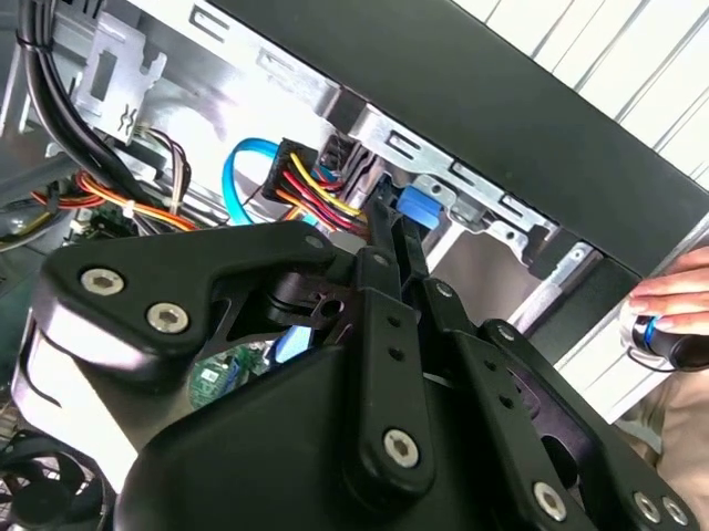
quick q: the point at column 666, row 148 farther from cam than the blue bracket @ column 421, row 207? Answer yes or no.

Yes.

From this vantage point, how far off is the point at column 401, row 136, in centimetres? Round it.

Its depth is about 14 centimetres.

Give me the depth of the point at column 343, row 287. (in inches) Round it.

Roughly 5 inches from the viewpoint.

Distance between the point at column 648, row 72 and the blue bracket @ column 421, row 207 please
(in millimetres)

approx 242 millimetres

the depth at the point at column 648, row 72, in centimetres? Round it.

Approximately 29 centimetres.

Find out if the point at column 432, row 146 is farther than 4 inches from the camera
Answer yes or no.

Yes.

